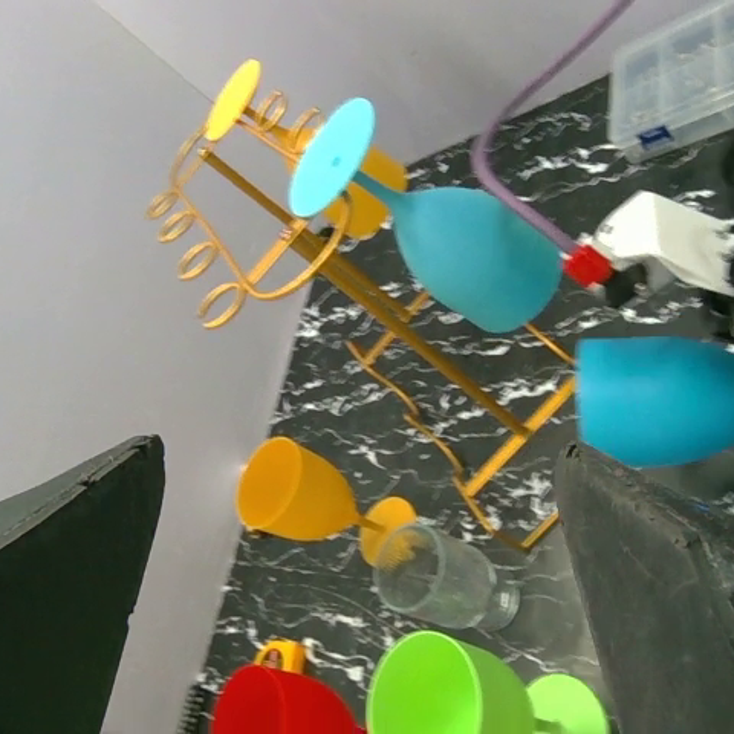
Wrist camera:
The left/right gap between the gripper fingers and the green cup measures 2.0 in to the right.
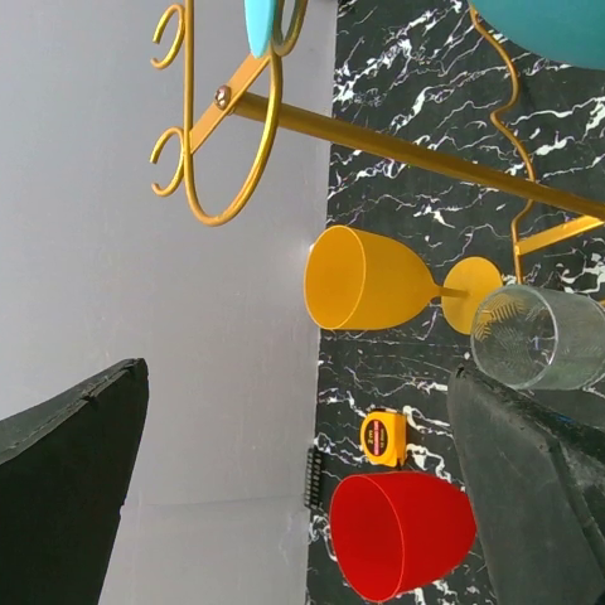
The left/right gap between the gripper fingers and the gold rack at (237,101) measures 1.0 in to the left.
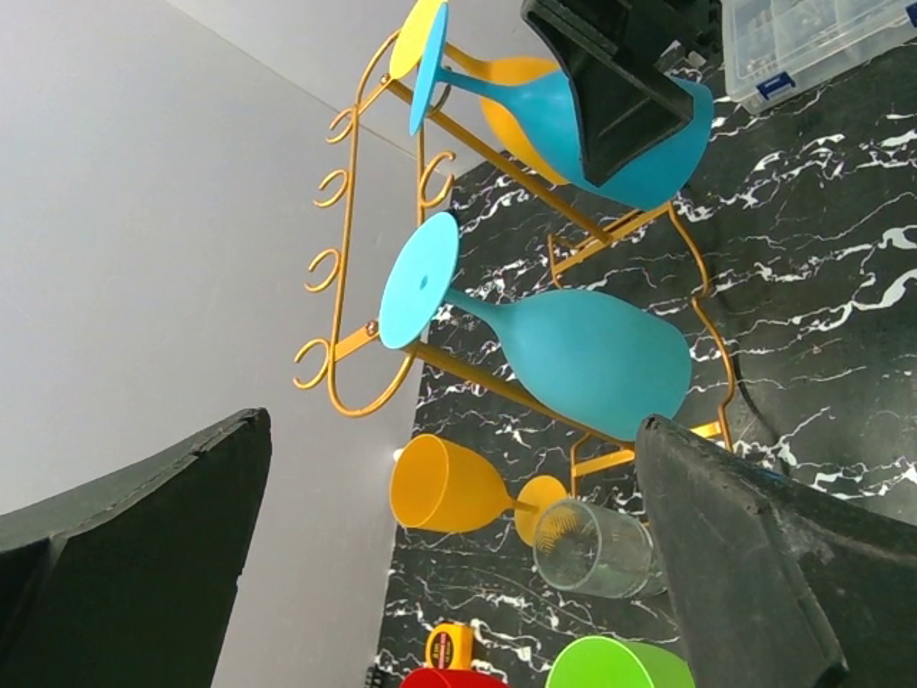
The left/right gap between the gripper fingers and the green cup measures 3.5 in to the right.
